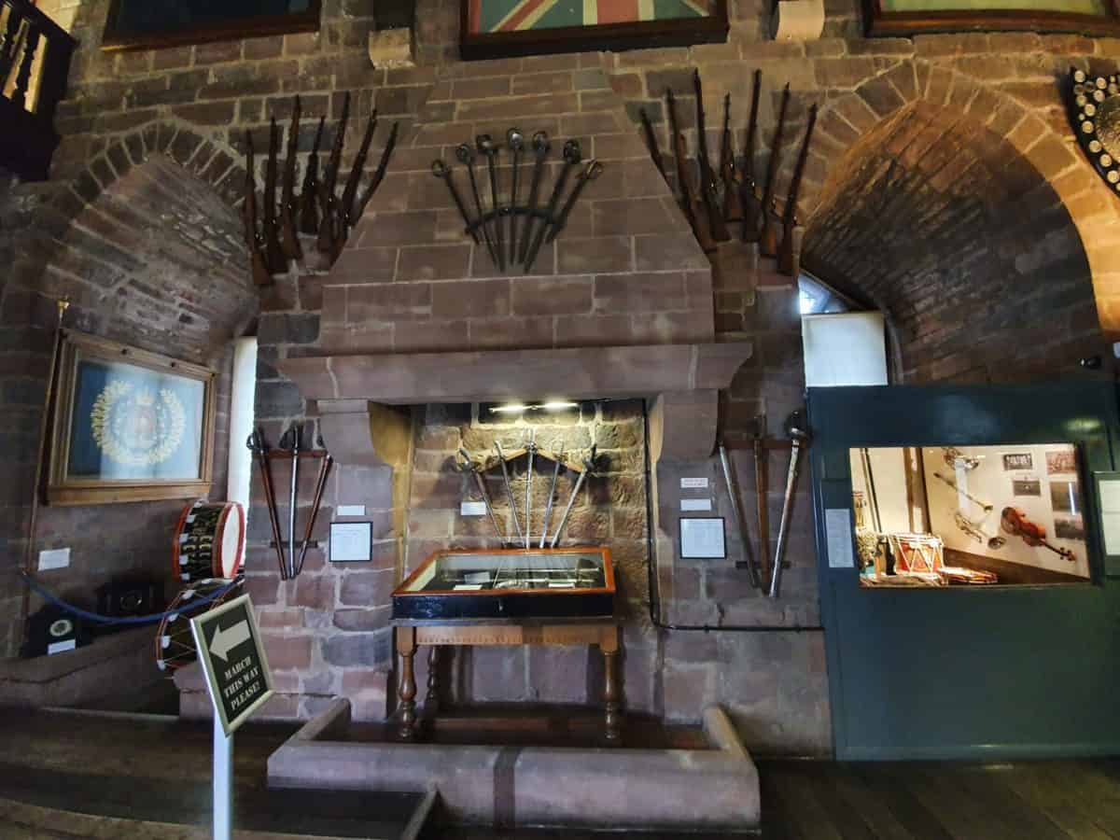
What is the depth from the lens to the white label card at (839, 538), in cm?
273.0
